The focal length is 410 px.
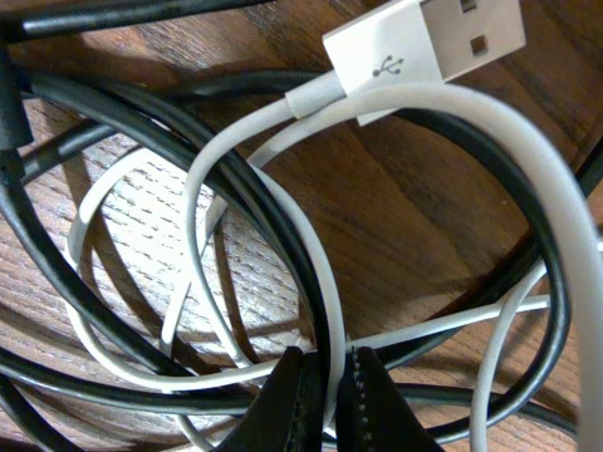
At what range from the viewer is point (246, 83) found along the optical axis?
2.97 inches

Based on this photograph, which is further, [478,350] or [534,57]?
[478,350]

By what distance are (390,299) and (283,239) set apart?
35mm

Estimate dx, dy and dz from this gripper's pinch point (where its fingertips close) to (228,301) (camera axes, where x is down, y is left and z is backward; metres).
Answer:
(-0.016, 0.024, -0.005)

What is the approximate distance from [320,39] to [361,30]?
0.042 ft

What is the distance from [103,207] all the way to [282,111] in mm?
45

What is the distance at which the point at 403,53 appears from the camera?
0.213ft

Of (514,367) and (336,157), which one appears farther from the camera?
(514,367)

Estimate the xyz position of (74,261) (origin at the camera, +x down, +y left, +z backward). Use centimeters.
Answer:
(0.8, 5.0, -9.3)

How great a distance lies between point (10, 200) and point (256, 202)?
43mm

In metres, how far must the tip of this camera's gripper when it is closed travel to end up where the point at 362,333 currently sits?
0.014

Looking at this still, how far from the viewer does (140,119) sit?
75mm

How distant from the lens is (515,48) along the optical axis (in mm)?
69

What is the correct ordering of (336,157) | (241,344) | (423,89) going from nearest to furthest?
1. (423,89)
2. (336,157)
3. (241,344)

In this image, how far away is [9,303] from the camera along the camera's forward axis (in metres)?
0.101

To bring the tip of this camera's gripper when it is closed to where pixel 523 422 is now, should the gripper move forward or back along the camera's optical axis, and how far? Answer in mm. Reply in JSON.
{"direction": "forward", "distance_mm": 21}

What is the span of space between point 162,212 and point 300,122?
38 mm

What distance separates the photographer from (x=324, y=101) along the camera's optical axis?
71 mm

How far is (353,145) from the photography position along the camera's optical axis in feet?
0.273

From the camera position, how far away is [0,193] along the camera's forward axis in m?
0.075

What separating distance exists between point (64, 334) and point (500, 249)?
108 mm

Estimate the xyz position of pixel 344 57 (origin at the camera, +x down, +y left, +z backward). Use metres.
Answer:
(-0.028, -0.007, -0.066)

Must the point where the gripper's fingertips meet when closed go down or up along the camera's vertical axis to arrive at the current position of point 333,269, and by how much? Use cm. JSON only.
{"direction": "up", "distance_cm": 2.4}

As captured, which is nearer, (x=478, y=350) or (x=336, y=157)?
(x=336, y=157)

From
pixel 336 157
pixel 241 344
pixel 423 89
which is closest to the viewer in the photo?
pixel 423 89

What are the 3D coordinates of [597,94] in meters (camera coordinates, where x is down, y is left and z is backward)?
(-0.027, -0.060, -0.077)

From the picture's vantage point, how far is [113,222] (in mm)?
91
